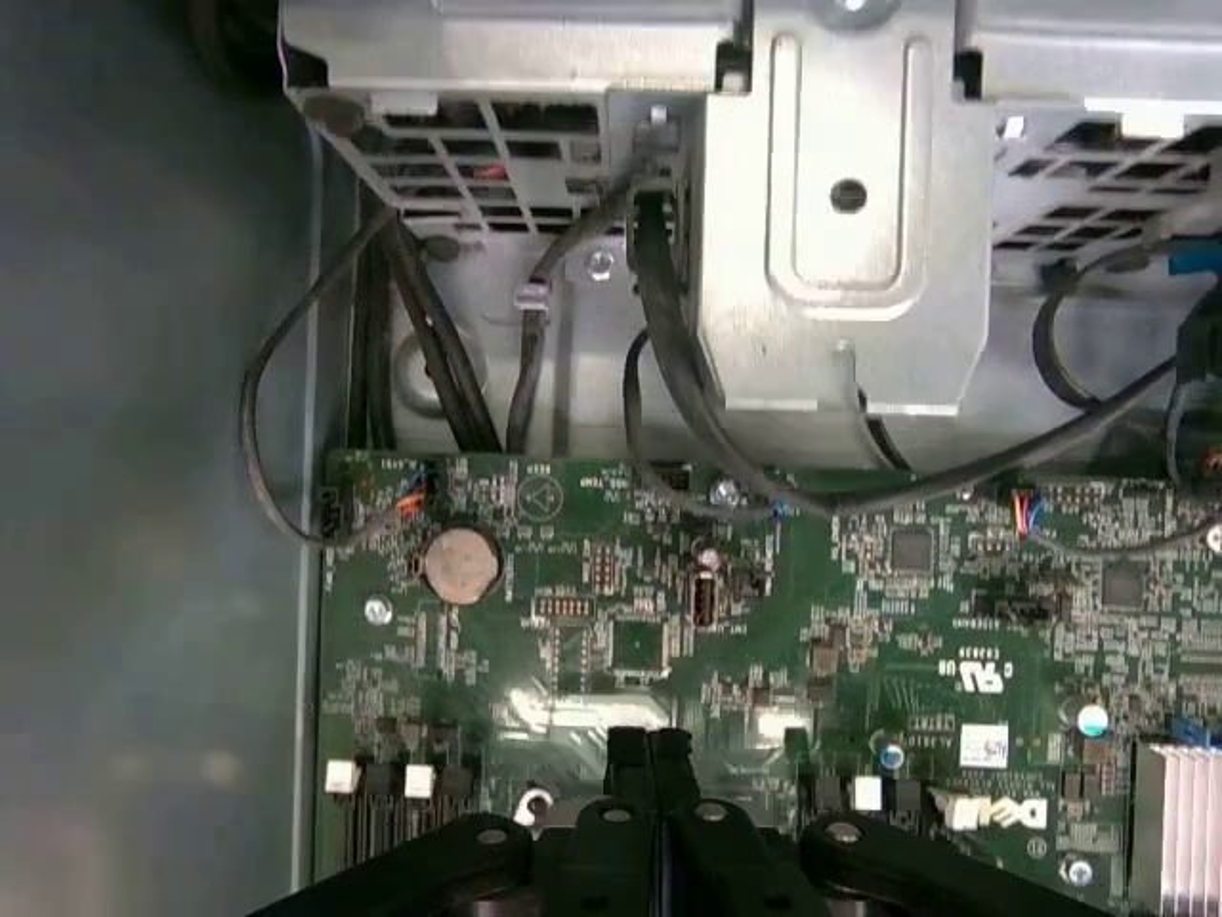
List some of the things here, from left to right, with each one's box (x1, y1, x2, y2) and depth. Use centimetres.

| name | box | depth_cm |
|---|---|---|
| green circuit board | [315, 453, 1222, 911] | 20.6 |
| silver screw | [365, 596, 393, 627] | 20.8 |
| black cable | [365, 246, 397, 451] | 22.2 |
| black cable | [382, 225, 481, 451] | 21.8 |
| black cable | [384, 225, 502, 453] | 21.0 |
| black cable | [506, 183, 630, 455] | 18.9 |
| silver screw | [586, 248, 615, 283] | 21.7 |
| black cable | [634, 195, 1174, 516] | 13.8 |
| silver screw | [695, 802, 727, 821] | 11.3 |
| silver screw | [708, 478, 741, 508] | 20.6 |
| black cable | [1027, 516, 1222, 562] | 20.3 |
| black cable | [1031, 241, 1182, 411] | 19.3 |
| silver screw | [1060, 858, 1094, 888] | 20.5 |
| silver heat sink | [1130, 745, 1222, 917] | 19.6 |

